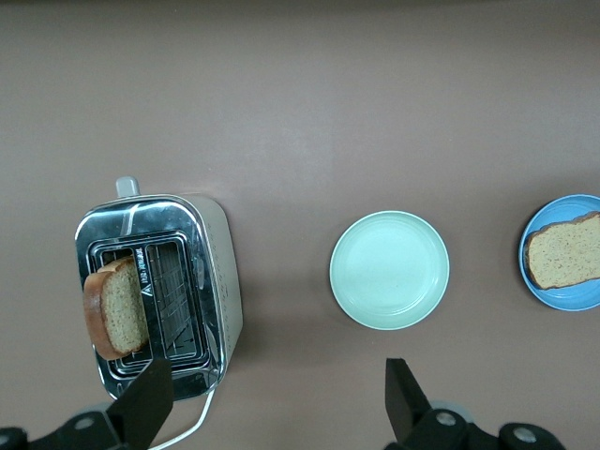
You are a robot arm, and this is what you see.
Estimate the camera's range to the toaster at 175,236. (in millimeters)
415 mm
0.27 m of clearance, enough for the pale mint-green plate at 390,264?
yes
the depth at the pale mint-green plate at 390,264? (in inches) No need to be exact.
24 in
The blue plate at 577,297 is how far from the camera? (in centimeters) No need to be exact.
62 cm
